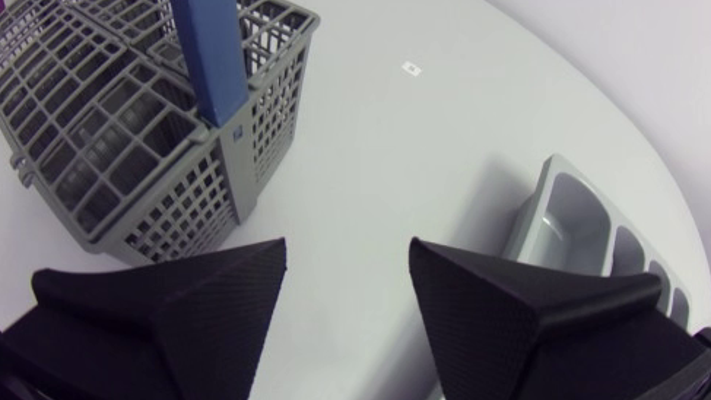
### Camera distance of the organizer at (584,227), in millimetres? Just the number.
249

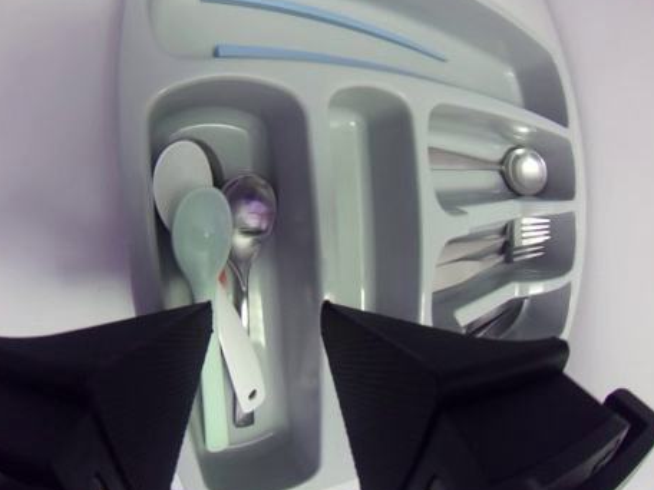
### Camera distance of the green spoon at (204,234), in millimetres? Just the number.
111

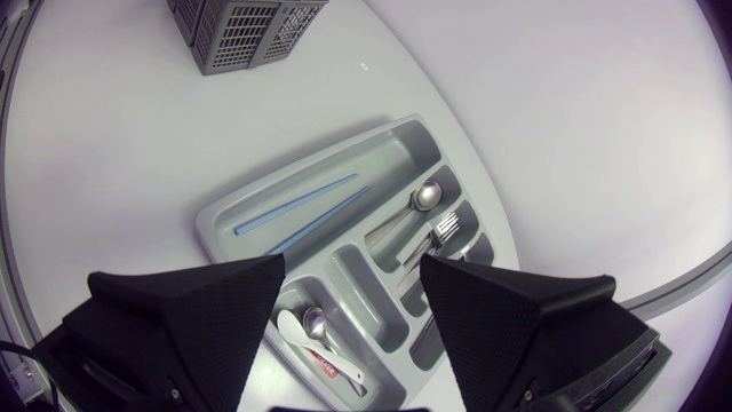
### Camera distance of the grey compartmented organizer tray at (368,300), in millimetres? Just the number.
268

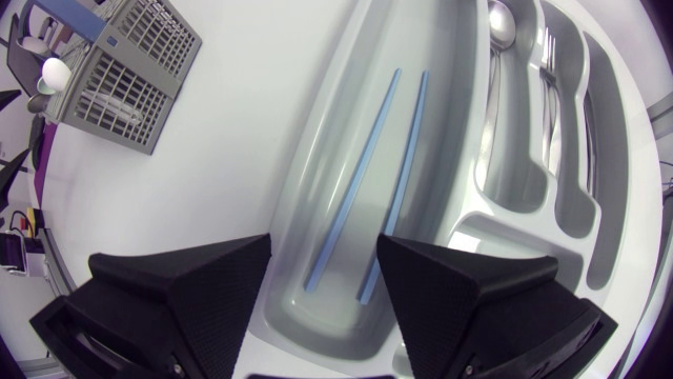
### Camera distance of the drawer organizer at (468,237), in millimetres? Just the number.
132

